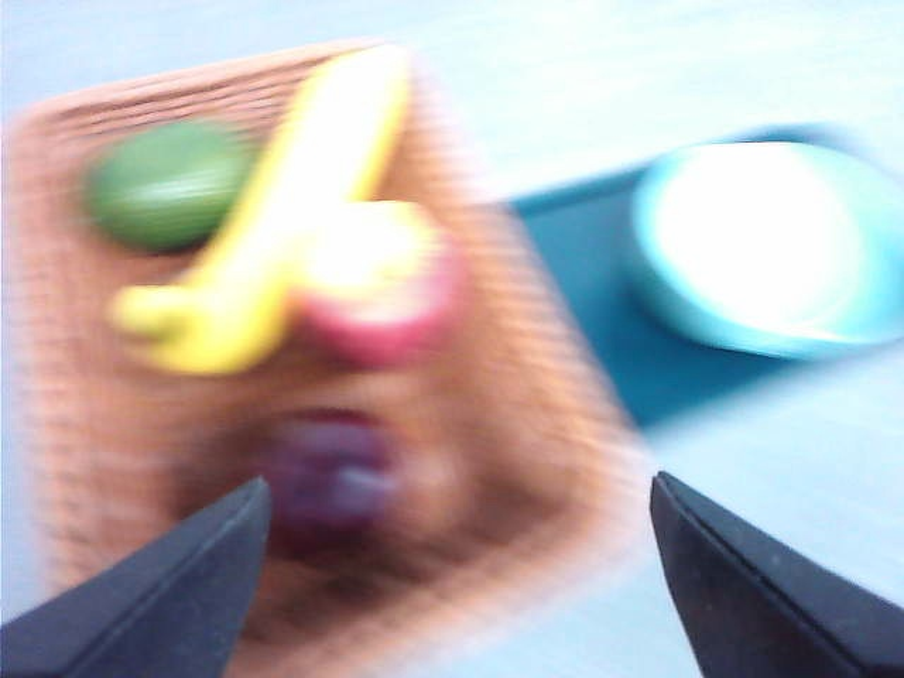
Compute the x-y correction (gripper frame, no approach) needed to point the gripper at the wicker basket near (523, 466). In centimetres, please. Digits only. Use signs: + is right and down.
[2.5, 7.7]
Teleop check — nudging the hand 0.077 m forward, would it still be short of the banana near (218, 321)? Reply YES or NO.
YES.
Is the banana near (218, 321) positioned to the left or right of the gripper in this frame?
left
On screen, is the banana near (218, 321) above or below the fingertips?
Above.
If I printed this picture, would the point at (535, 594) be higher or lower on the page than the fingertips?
Lower.
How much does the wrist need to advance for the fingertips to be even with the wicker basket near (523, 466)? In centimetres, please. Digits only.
13.4
